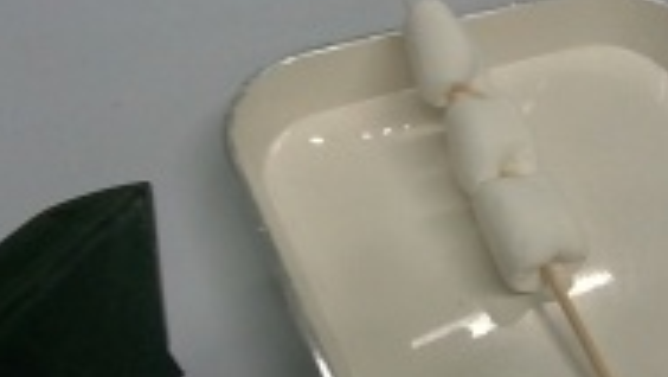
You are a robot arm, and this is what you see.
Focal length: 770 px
Find the distance between point (179, 72) and point (403, 325). (in inches) Round it. Digits only.
4

How far is the marshmallow skewer located at (509, 208) from me, looking through this camera? (in inches) Round it. Digits only.
7

nearer the camera? point (403, 325) or point (609, 26)
point (403, 325)

If you measured straight from point (609, 26) to the marshmallow skewer located at (509, 208) with a ruler, what would you get? (in inches) Round it. Digits only.
4

Say whether point (570, 336) sits closer to the lens than point (179, 72) does. Answer yes or no.
yes

